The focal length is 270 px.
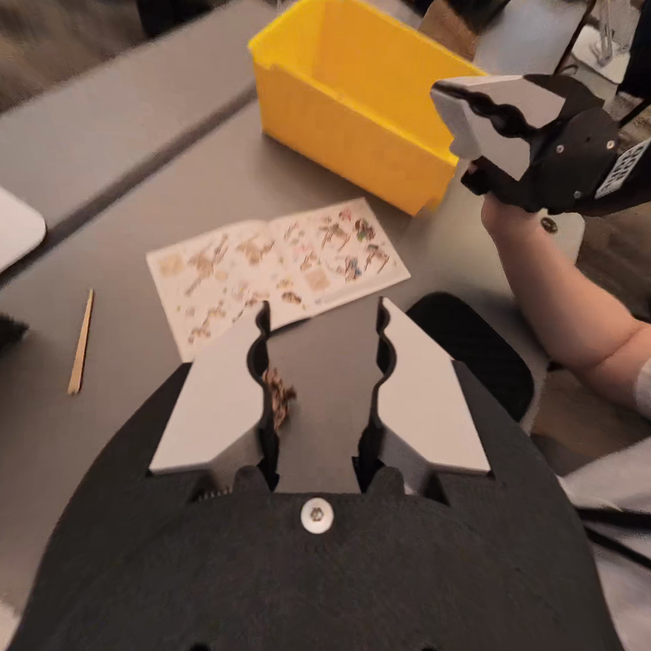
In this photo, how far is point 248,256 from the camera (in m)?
0.334

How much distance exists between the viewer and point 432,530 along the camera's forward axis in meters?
0.048

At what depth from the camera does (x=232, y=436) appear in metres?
0.068

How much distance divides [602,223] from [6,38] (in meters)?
3.219

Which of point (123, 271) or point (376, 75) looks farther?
point (376, 75)

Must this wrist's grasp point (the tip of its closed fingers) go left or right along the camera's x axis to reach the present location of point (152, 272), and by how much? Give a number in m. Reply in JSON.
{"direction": "left", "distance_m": 0.196}

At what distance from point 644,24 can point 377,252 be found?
171.4 centimetres

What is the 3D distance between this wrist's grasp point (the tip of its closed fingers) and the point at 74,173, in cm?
38.9

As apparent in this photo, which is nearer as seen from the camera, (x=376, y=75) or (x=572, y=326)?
(x=572, y=326)

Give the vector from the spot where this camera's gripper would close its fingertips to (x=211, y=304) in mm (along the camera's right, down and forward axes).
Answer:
(-126, -8, 150)

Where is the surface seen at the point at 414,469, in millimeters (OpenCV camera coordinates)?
(21, 34, 65)

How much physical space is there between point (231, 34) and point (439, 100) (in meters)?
0.481

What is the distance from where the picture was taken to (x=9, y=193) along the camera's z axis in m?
0.306

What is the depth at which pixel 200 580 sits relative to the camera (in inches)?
1.69

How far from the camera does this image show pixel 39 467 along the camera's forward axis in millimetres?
236

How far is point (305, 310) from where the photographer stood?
0.331 metres

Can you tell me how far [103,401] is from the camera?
26.1 cm

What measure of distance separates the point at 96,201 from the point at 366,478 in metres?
0.441

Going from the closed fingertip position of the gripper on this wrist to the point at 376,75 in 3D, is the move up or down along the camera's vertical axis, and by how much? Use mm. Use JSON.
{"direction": "up", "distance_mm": 394}

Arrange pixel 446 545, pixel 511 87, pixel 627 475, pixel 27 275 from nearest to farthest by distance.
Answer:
1. pixel 446 545
2. pixel 511 87
3. pixel 627 475
4. pixel 27 275

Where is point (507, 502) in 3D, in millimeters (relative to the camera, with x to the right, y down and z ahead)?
(37, 36, 55)

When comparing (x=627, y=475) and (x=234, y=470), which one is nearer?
(x=234, y=470)

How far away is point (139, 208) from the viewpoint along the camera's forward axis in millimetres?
333

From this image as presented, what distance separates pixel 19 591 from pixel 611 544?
18.96 inches

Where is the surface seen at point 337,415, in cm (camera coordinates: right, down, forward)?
(1.4, 9.9, 30.1)

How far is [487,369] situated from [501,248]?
0.488 feet

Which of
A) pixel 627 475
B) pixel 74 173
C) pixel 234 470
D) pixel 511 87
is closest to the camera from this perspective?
pixel 234 470
